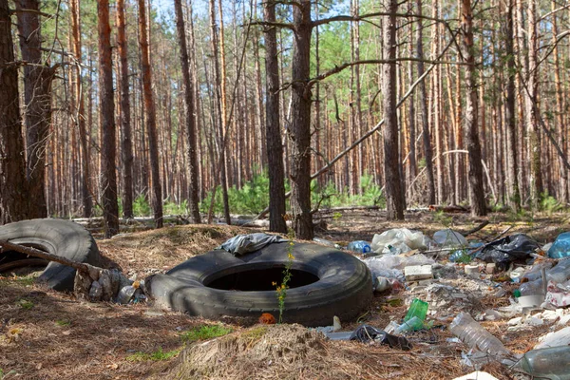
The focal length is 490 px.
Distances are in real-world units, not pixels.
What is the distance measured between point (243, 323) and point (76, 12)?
17101 millimetres

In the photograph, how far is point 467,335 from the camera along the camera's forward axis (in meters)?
3.74

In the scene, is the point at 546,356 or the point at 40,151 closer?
the point at 546,356

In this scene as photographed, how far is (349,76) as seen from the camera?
3056cm

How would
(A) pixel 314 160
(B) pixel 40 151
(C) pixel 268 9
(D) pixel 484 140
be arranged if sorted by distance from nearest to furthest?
(B) pixel 40 151 → (C) pixel 268 9 → (D) pixel 484 140 → (A) pixel 314 160

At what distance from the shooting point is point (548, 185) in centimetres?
2831

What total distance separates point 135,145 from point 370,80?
16188 mm

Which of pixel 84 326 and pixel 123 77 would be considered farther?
pixel 123 77

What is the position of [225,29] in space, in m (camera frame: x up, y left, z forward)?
(11.60, 4.30, 35.28)

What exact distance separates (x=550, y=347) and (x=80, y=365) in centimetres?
304

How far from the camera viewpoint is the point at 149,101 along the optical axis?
14242 millimetres

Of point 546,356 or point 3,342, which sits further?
point 3,342

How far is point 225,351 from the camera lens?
2756mm

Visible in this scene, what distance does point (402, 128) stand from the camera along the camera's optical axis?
2784 centimetres

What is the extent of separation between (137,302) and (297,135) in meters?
3.74

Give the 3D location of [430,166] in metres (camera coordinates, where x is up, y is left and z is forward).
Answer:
(0.83, -5.17, 17.27)

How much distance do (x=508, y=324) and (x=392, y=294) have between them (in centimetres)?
156

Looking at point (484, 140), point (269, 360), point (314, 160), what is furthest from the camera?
point (314, 160)

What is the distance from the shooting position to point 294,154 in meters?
7.82

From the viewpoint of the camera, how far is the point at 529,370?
2.73 m

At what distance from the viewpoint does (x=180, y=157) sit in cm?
4134

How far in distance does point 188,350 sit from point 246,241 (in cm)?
330

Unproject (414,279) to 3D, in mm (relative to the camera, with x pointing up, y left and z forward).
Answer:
(-1061, -1532, 5750)
